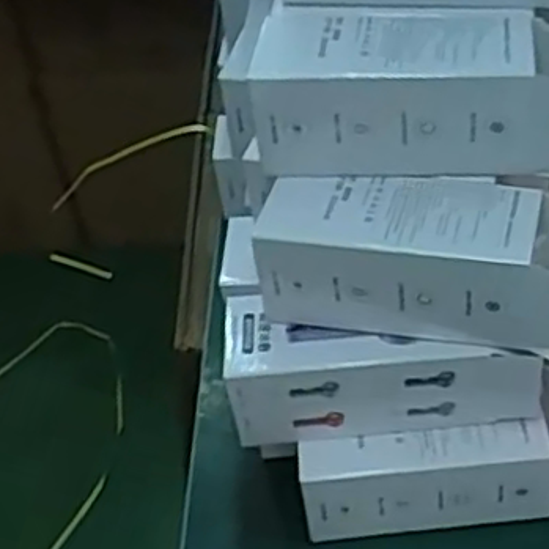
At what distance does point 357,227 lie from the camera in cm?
55.6

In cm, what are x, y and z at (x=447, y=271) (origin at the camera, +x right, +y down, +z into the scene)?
(9.7, -0.2, 53.2)

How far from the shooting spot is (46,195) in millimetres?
1897

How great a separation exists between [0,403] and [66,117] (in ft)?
2.093

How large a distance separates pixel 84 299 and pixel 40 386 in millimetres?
194

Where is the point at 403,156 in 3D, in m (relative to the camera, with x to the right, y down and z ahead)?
(0.077, -0.070, 0.571)

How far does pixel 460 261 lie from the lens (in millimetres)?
524

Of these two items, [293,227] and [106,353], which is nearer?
[293,227]

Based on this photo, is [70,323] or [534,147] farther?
[70,323]

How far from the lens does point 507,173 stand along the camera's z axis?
1.863 feet

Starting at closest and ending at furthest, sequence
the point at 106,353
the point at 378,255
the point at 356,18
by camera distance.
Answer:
the point at 378,255
the point at 356,18
the point at 106,353

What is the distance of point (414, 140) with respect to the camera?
1.850 ft

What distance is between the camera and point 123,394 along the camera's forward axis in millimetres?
1878

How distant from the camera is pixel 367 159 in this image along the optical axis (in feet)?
1.898

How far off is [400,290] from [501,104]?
11.9 cm

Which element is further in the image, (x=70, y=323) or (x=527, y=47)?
(x=70, y=323)

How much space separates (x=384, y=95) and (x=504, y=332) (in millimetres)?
153

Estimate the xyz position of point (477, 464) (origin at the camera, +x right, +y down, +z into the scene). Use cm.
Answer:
(12.7, 11.9, 58.4)

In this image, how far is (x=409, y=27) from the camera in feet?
1.939

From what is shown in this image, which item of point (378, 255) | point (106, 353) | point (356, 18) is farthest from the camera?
point (106, 353)

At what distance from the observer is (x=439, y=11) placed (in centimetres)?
58.6

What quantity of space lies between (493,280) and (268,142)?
0.159 metres

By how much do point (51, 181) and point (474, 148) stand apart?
4.611 feet
